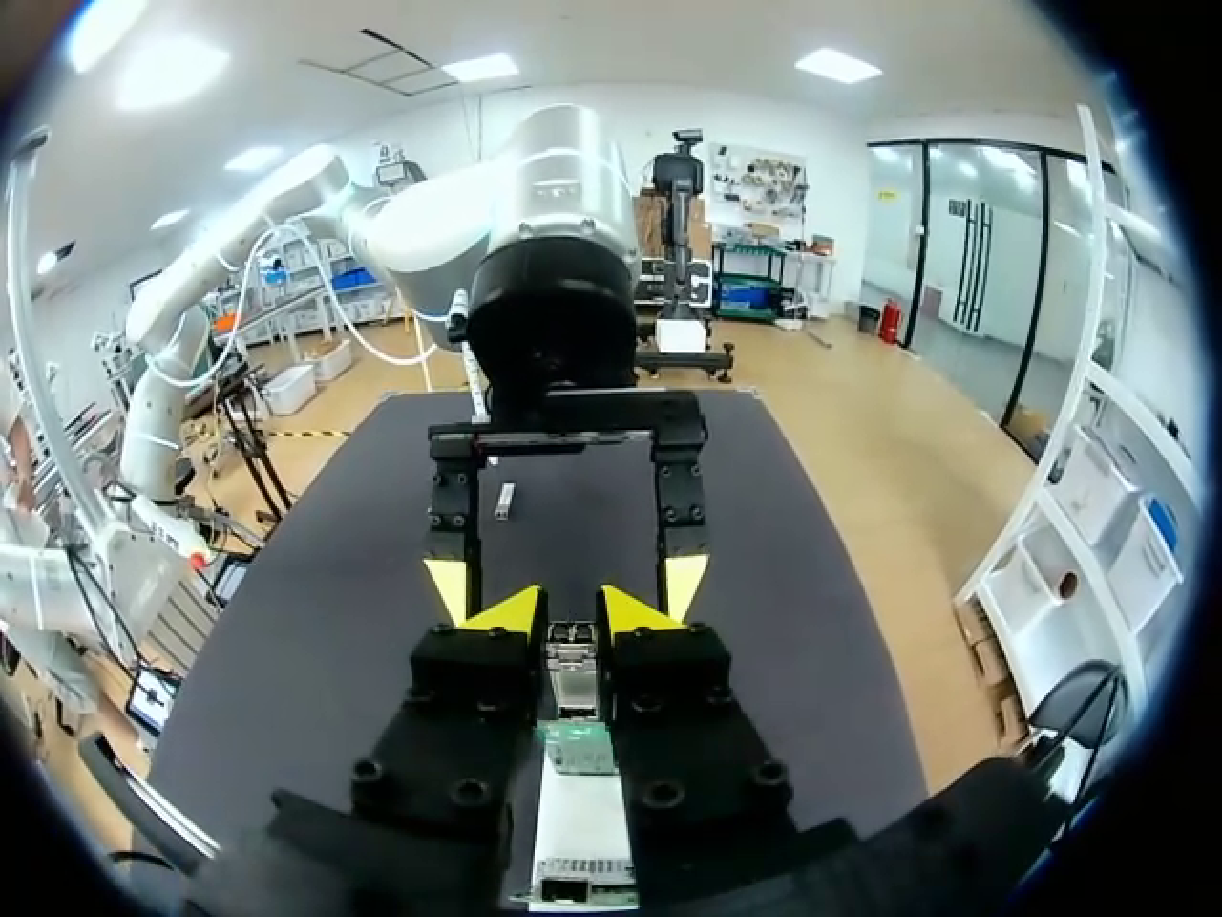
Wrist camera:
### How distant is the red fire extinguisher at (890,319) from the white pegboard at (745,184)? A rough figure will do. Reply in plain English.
My estimate is 197 cm.

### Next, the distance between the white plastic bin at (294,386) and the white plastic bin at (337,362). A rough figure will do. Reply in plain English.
About 54 cm, straight-line.

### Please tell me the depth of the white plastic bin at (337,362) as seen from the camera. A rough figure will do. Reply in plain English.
Approximately 286 cm.

